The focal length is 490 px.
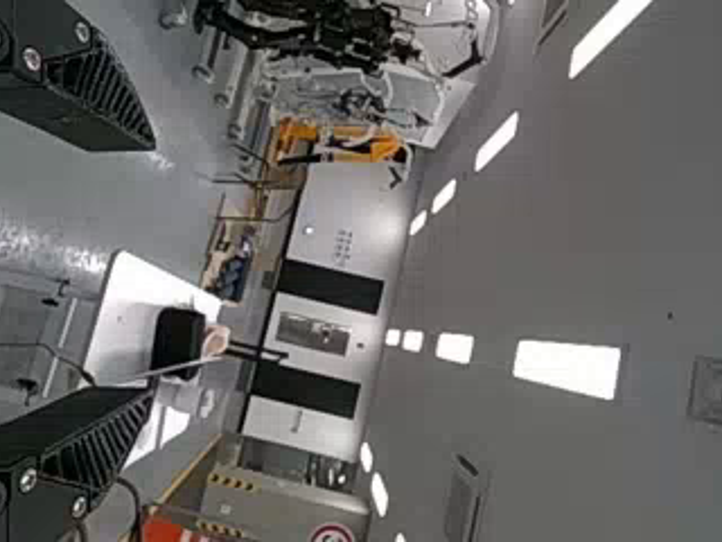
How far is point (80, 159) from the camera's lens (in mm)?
2031

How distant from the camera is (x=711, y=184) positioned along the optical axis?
7.274ft

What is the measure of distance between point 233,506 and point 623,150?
702.8 cm

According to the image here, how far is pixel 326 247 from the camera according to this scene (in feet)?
32.58

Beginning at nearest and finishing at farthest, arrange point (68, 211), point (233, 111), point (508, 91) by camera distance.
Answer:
point (68, 211), point (233, 111), point (508, 91)

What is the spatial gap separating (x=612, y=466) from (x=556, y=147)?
8.479ft

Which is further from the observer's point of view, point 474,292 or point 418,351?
point 418,351

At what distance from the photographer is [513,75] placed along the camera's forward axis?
19.456 ft

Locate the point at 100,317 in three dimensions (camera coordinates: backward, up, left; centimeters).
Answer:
(-105.7, -10.5, 58.7)

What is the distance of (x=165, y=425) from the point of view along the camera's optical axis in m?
1.73

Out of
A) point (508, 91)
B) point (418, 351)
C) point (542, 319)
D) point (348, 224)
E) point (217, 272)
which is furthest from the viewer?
point (348, 224)

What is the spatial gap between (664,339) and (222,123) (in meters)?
3.33

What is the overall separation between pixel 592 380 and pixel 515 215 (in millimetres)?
2205

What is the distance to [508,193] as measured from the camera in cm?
499.1

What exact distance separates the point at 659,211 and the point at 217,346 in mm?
2229

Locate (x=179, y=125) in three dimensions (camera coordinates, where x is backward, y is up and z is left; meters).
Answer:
(-3.031, 0.931, 1.161)

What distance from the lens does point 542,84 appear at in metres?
4.79

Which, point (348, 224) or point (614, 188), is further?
point (348, 224)

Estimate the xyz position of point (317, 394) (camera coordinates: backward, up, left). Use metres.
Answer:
(-9.992, -2.526, 0.918)

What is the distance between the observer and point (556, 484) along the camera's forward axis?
281.7cm

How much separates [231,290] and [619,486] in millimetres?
4347

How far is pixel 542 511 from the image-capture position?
2.89 meters

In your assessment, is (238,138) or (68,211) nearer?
(68,211)
